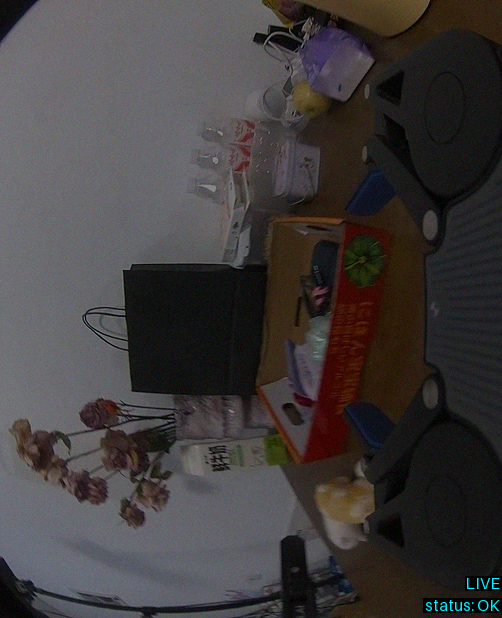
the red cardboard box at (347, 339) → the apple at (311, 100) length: 39.0 centimetres
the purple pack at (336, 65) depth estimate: 30.1 centimetres
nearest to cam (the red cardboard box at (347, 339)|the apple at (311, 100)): the red cardboard box
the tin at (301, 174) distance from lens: 46.0 centimetres
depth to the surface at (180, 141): 49.3 centimetres
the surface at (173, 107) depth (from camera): 46.4 centimetres
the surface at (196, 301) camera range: 48.7 centimetres
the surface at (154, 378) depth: 50.5 centimetres
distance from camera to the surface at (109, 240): 50.2 centimetres
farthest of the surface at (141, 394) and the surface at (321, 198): the surface at (141, 394)
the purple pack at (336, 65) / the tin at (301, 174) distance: 20.4 centimetres
